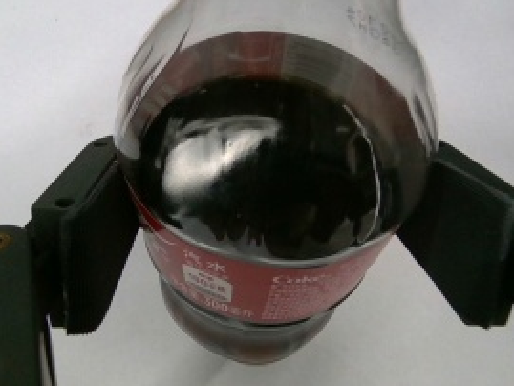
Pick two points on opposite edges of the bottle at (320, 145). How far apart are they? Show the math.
True size ≈ 6.8 cm
Edges: (117, 145), (436, 145)
Size in pixels = 436 - 117 = 319 px
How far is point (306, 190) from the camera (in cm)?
7.3
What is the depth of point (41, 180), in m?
0.23
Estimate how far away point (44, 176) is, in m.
0.24
